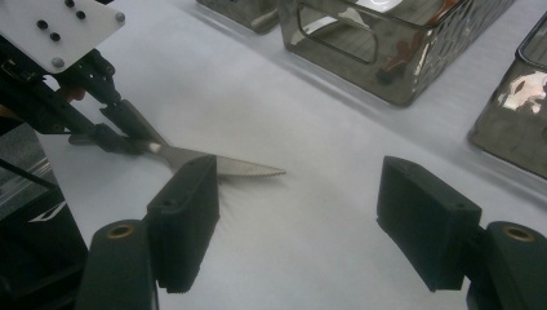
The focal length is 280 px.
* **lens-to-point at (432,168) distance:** 21 cm
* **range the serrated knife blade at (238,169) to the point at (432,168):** 15 cm
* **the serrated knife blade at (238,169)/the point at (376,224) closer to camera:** the point at (376,224)
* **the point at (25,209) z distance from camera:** 39 cm
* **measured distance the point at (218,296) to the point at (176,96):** 21 cm
